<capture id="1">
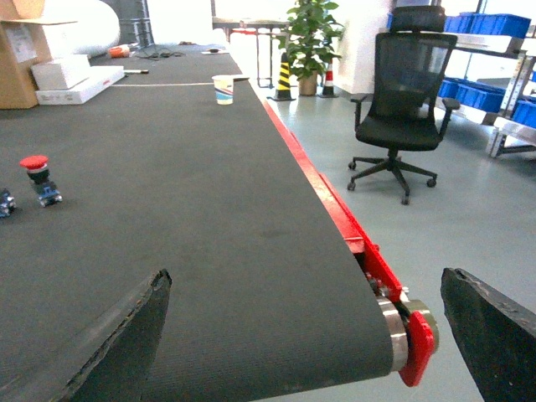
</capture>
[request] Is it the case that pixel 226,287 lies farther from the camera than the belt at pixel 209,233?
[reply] Nope
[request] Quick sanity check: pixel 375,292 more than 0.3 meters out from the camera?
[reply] Yep
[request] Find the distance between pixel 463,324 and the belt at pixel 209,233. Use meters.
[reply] 0.437 meters
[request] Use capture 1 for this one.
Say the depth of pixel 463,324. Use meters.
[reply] 0.089 meters
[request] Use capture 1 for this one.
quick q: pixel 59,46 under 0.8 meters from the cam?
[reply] Nope
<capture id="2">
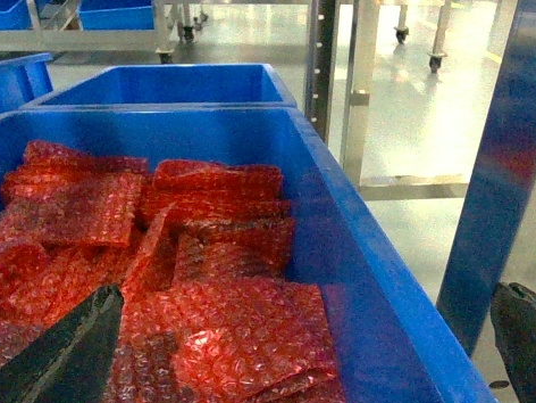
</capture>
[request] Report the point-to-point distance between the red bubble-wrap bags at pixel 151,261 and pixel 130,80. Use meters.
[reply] 0.726 meters
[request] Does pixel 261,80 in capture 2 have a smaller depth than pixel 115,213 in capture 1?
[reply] Nope
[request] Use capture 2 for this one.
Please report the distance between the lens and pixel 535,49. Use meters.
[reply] 0.203 meters
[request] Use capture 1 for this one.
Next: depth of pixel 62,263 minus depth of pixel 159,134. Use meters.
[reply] -0.460 meters
